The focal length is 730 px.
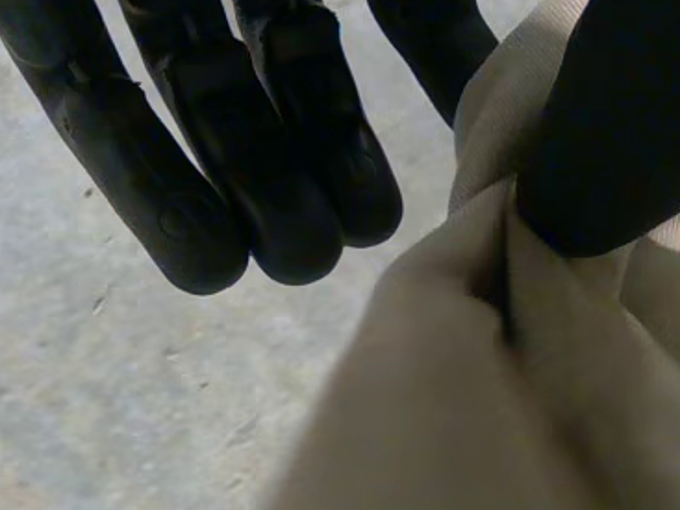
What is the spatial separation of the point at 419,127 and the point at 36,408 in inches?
12.39

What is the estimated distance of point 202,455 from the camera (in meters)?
0.442

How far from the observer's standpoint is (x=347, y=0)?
0.534 m

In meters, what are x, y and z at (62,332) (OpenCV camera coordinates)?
(-0.162, 0.046, 0.432)

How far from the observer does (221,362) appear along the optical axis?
456 millimetres

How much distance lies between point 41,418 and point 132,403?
5.0cm

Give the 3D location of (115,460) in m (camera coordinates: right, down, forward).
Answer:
(-0.131, 0.121, 0.426)

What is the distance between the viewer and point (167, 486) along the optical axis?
43.1 cm

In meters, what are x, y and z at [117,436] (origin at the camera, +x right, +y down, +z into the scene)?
(-0.131, 0.107, 0.429)

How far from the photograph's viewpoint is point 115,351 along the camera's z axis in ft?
1.439

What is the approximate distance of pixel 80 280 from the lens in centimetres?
44.1

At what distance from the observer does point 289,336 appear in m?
0.473

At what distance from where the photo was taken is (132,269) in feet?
1.481

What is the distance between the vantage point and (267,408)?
1.507ft
